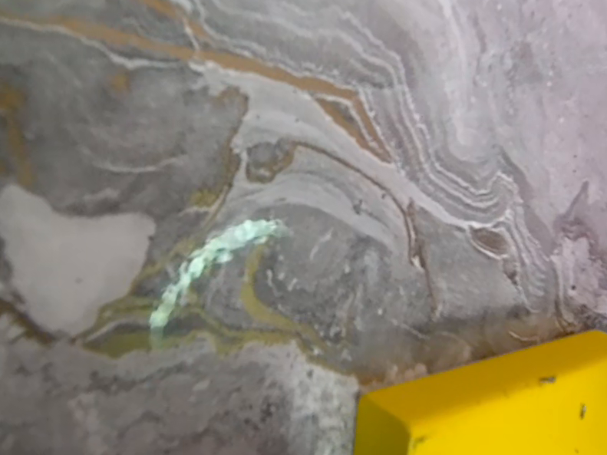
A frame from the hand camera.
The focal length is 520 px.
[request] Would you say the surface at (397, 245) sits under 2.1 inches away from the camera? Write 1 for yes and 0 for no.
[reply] 0
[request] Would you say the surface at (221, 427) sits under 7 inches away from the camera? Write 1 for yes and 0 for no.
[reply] 1
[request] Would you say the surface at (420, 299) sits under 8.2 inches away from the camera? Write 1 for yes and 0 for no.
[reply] 1
